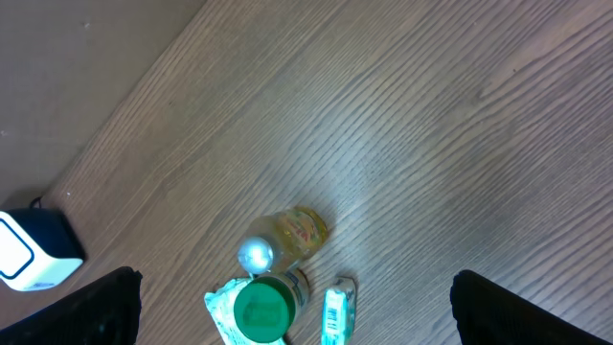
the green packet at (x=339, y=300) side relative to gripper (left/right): Right
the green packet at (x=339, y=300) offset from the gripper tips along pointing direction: 18.2 cm
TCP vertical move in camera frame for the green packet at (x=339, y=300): Down
